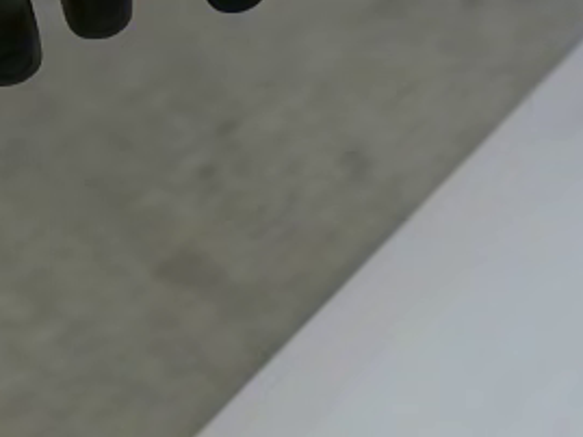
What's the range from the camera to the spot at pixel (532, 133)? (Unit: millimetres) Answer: 737 mm
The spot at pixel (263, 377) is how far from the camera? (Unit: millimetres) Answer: 682 mm
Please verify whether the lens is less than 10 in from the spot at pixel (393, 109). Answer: nope
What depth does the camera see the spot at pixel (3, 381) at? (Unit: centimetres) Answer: 62.5 cm
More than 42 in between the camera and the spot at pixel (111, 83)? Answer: nope
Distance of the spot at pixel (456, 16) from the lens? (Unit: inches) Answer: 32.5 in
